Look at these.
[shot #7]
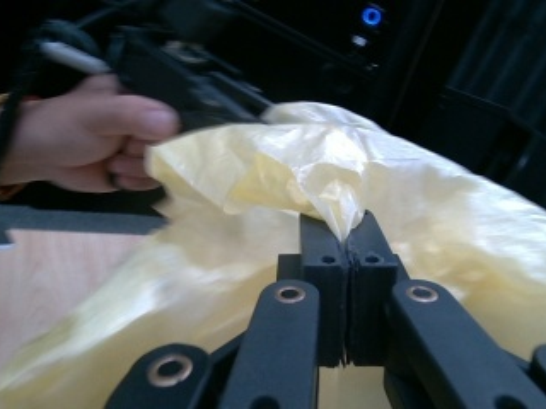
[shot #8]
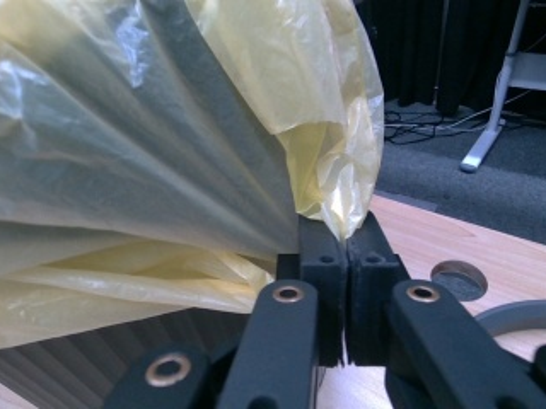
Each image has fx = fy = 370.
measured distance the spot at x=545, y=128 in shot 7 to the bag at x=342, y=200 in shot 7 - 89 inches.
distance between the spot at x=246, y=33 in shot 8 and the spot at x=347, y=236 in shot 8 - 2 inches.
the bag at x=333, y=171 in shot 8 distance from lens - 4 inches.
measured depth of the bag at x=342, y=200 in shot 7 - 4 inches.
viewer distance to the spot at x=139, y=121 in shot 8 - 4 inches.
